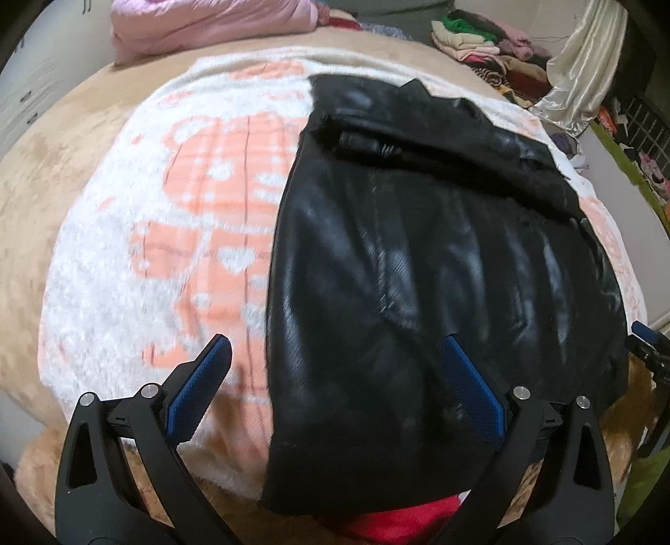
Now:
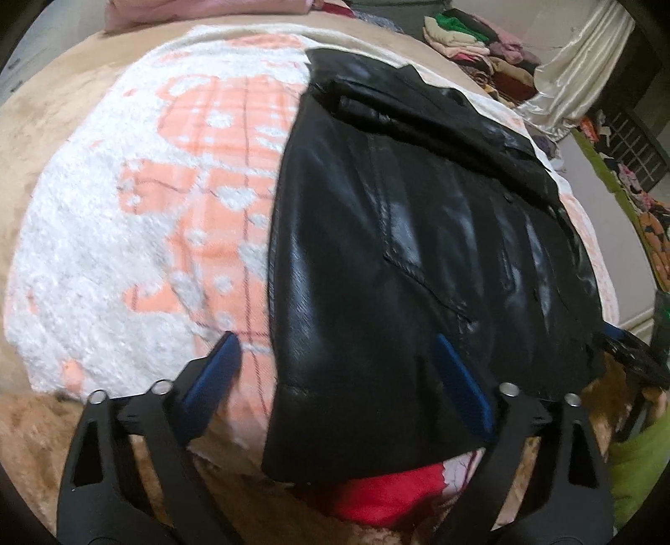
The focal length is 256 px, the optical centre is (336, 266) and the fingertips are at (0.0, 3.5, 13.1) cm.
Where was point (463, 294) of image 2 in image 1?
[465, 341]
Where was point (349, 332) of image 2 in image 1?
[340, 391]
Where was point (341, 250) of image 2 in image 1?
[334, 311]
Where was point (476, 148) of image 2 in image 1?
[486, 168]
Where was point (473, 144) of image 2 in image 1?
[483, 164]
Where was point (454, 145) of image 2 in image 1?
[464, 168]
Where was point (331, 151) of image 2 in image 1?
[326, 199]
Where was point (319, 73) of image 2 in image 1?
[319, 106]
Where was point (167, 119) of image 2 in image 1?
[171, 172]
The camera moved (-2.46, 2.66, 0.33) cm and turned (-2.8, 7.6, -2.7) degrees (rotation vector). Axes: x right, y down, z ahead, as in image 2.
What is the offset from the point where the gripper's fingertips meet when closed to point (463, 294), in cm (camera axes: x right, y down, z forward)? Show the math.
Match in image 1: (465, 341)
Lens distortion: noticeable, but triangulation still works here
Corrected for the turn = (465, 341) rotated by (2.8, -7.6, 2.7) degrees = (420, 329)
Disparity in x = 420 - 463 = -43 px
Pixels from centre = 420 - 336 = 84 px
Depth = (focal length * move right - pixels from centre * move ahead) / disparity = (256 * (-2.46) - 84 * 0.33) / (-43) = (-629.76 - 27.72) / (-43) = -657.48 / (-43) = 15.3 cm
Right of the camera: about 8.4 cm
Down from the camera: about 1.8 cm
From the fingertips = (right, down, depth) - fingertips = (8.4, 1.8, 15.3) - (0.0, 3.5, 13.1) = (8.4, -1.7, 2.2) cm
Is that point where the fingertips would close? no
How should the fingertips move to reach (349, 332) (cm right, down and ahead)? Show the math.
Match in image 1: (340, 391)
Lens distortion: small
Corrected for the turn = (340, 391) rotated by (2.8, -7.6, 2.7) degrees = (301, 376)
Disparity in x = 301 - 349 = -48 px
Pixels from centre = 301 - 336 = -35 px
Depth = (focal length * move right - pixels from centre * move ahead) / disparity = (256 * (-2.46) - (-35) * 0.33) / (-48) = (-629.76 - (-11.55)) / (-48) = -618.21 / (-48) = 12.9 cm
Right of the camera = (x - centre x) * depth / focal length = (349 - 336) * 12.9 / 256 = 0.7 cm
Down from the camera = (y - centre y) * depth / focal length = (332 - 266) * 12.9 / 256 = 3.3 cm
From the fingertips = (right, down, depth) - fingertips = (0.7, 3.3, 12.9) - (0.0, 3.5, 13.1) = (0.7, -0.2, -0.2) cm
Is that point where the fingertips would close? yes
